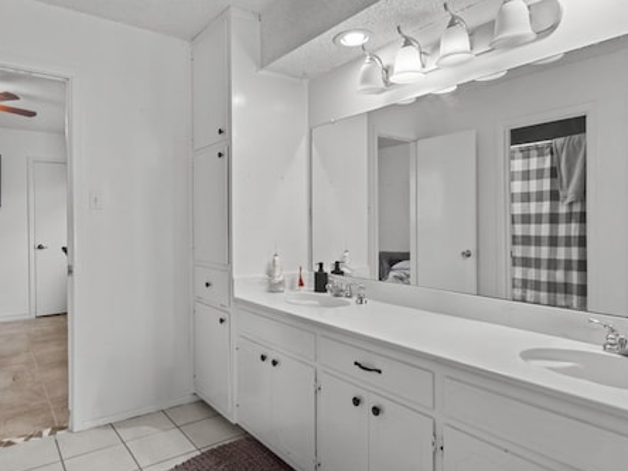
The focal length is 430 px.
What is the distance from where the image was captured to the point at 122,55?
2582mm

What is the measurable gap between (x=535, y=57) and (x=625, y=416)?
1262 mm

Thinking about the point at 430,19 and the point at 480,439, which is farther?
the point at 430,19

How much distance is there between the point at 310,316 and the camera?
75.9 inches

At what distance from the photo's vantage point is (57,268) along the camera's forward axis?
5.35m

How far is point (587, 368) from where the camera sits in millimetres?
1429

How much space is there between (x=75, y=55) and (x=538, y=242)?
2601 millimetres

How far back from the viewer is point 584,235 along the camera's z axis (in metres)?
1.59

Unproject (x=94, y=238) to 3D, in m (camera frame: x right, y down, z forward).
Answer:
(-1.32, 0.02, 2.51)

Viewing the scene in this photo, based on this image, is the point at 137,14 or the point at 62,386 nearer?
the point at 137,14

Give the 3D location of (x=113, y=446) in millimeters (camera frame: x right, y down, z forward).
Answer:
(-1094, 1145, 2317)

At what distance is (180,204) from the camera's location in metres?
2.82

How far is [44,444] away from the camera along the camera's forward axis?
2.31 meters

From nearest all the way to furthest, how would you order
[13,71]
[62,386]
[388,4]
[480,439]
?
[480,439] → [388,4] → [13,71] → [62,386]

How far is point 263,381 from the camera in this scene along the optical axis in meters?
2.22

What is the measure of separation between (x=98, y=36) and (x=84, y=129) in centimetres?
58

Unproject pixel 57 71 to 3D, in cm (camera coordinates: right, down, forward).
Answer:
(-148, -94, 236)

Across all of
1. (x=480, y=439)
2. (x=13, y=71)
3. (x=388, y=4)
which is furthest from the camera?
(x=13, y=71)

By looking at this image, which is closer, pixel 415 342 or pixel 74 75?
pixel 415 342

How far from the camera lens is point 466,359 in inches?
52.5

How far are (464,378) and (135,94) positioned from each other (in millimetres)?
2426

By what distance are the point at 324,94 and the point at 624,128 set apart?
5.25ft

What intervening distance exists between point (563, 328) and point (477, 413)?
55 centimetres
